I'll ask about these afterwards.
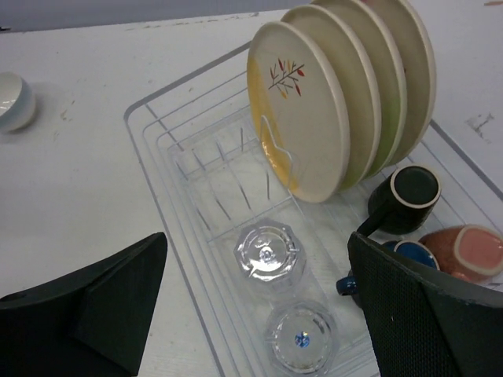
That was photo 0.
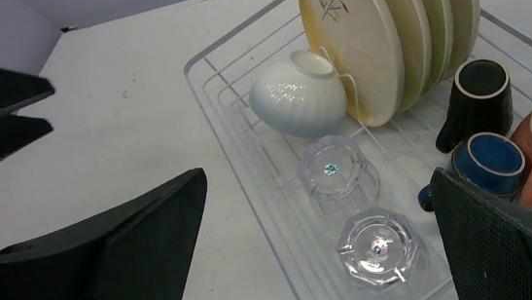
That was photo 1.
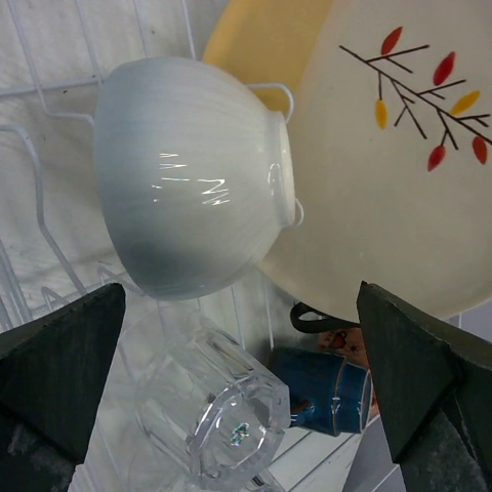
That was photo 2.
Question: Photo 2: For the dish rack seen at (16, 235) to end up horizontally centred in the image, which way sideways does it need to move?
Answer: right

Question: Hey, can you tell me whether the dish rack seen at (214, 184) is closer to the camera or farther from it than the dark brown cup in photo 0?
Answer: farther

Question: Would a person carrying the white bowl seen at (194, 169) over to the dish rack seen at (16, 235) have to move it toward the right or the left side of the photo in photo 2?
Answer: left

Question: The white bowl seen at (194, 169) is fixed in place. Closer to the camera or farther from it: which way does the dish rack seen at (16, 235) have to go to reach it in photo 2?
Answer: closer

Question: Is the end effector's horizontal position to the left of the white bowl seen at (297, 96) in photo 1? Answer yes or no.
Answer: No.

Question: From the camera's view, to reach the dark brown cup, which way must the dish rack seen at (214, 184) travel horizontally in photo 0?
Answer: right

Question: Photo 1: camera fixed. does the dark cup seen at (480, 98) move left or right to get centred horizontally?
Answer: left

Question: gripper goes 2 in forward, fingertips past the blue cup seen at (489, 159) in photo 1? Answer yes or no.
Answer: No.

